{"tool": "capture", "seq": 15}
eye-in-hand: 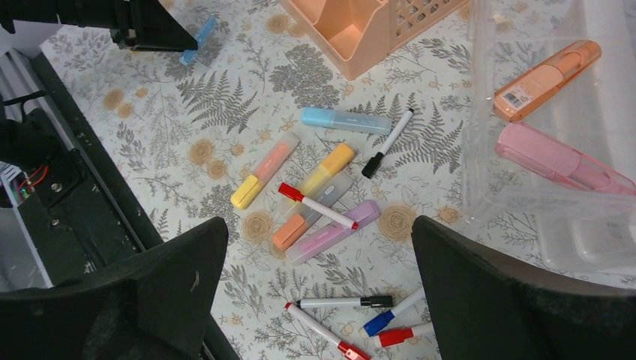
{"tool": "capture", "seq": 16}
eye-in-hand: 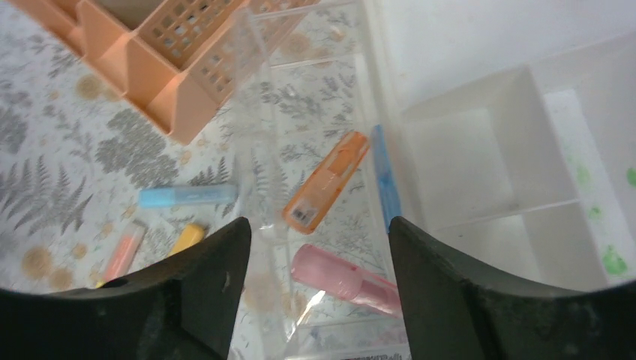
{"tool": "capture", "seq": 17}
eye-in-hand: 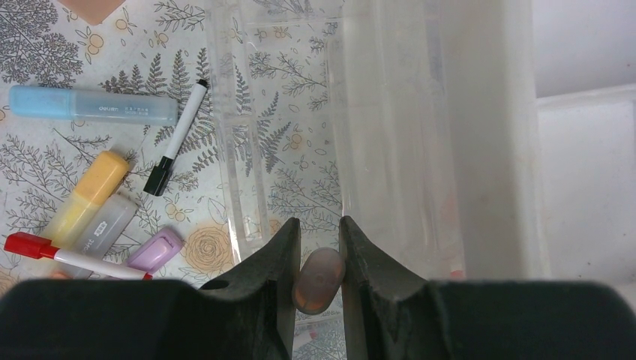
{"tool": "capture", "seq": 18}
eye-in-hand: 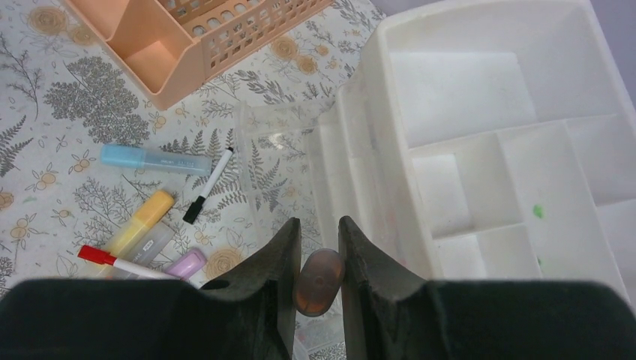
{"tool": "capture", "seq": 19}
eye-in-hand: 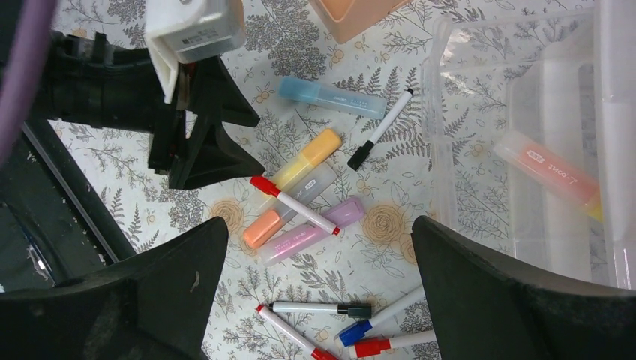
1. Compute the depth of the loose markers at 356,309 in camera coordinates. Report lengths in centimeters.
31.6
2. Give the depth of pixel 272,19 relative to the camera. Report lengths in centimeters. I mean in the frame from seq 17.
28.2
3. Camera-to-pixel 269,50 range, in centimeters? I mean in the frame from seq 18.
46.3
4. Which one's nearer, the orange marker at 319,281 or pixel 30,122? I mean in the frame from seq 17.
orange marker at 319,281
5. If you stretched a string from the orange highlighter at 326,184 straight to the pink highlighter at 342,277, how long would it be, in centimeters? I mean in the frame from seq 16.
6.6
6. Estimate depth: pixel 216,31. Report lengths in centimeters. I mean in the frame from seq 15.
54.0
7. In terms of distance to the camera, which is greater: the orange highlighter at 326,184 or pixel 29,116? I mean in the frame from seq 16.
pixel 29,116
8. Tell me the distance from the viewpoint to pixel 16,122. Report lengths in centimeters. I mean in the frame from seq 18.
35.4
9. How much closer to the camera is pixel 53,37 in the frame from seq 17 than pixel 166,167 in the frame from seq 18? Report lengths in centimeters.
11.5
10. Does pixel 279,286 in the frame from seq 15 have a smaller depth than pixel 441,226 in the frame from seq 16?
no
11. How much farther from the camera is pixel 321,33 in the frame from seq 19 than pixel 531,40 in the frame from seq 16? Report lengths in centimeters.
18.8
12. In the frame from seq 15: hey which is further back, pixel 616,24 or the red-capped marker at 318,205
red-capped marker at 318,205
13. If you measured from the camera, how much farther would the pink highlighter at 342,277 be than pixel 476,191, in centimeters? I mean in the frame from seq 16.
4.4
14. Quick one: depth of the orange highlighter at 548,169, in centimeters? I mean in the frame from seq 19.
23.8
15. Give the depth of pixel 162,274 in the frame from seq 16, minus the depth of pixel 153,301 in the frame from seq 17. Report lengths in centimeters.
4.8
